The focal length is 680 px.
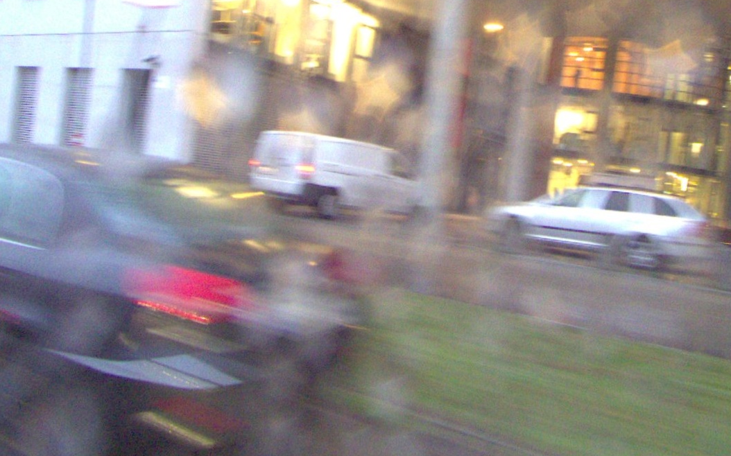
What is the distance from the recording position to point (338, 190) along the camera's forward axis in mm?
16157

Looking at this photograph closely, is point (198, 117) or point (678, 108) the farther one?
point (678, 108)

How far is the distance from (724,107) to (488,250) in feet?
111

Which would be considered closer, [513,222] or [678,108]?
[513,222]

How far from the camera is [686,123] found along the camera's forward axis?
1594 inches

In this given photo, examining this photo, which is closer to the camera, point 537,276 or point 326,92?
point 537,276

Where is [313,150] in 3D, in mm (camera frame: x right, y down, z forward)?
(-1149, -1681, 15414)

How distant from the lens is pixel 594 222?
42.5 ft

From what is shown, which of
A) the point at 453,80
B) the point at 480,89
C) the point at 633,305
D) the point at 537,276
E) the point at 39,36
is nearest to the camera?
the point at 633,305

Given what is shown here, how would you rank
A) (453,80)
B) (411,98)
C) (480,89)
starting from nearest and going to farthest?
(453,80) < (411,98) < (480,89)

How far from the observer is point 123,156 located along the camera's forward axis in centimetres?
1912

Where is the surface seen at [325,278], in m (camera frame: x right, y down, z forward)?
(-0.19, 0.24, 3.32)

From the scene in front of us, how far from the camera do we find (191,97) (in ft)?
57.1

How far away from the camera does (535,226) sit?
1362cm

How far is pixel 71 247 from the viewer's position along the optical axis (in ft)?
10.4

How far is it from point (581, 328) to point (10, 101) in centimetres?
2116

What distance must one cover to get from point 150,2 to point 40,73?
51.0 ft

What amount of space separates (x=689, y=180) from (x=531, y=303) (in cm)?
3596

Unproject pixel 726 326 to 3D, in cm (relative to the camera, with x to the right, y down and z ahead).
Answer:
(397, 103, 741)

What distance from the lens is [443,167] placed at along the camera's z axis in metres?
14.1

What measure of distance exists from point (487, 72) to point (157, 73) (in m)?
19.0

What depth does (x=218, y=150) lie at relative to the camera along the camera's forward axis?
64.2 ft

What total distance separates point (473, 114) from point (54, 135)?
18.7m
